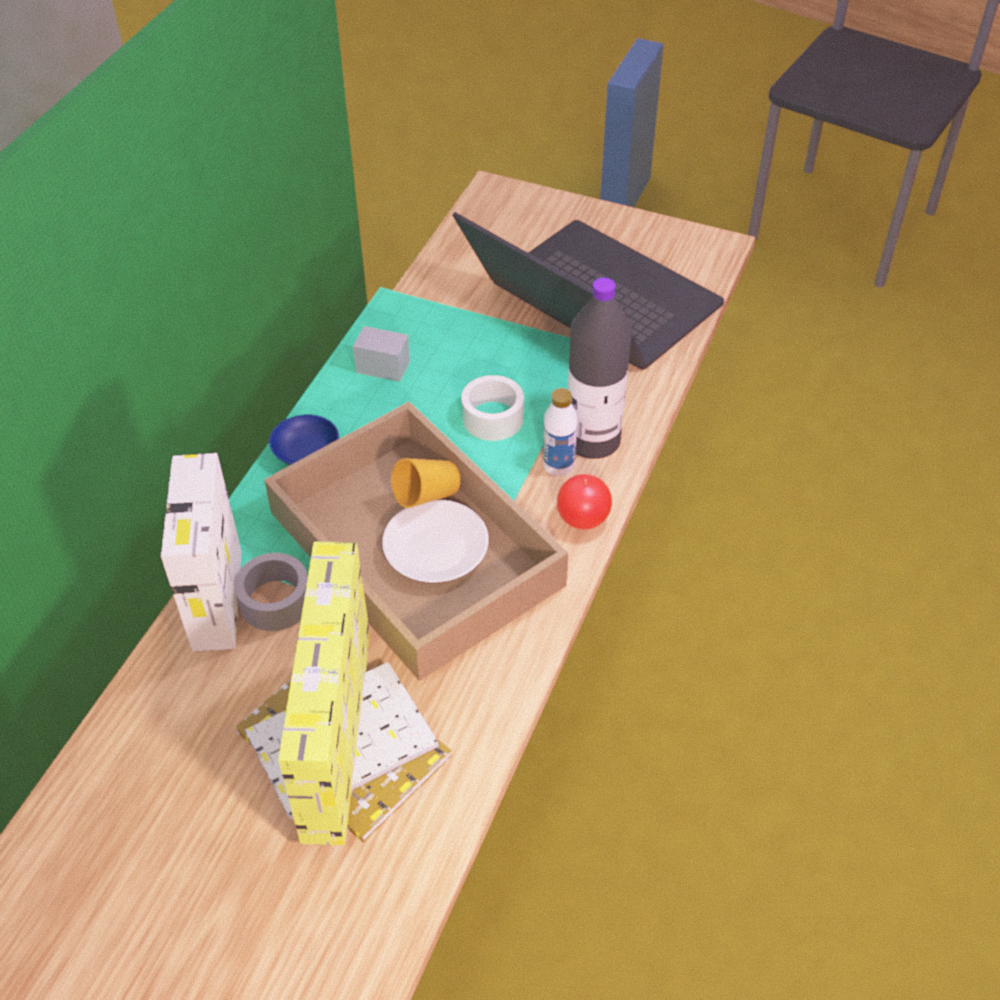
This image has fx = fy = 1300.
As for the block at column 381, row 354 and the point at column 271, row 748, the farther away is the block at column 381, row 354.
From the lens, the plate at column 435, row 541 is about 1.90 m away.
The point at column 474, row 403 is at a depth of 2.08 m.
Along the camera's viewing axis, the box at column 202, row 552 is 1.62 m out.
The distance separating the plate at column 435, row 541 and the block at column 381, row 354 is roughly 0.37 m.
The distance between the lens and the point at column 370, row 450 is 1.99 m.
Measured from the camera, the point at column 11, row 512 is 1.91 m away.
